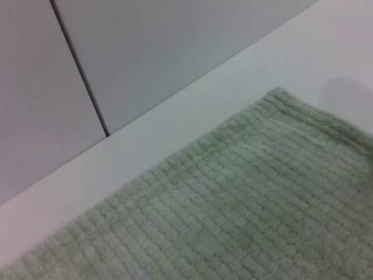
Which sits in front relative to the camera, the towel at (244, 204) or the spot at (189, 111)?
The towel at (244, 204).

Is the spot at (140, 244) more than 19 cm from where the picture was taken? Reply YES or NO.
YES.

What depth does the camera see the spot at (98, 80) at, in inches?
12.5 in.

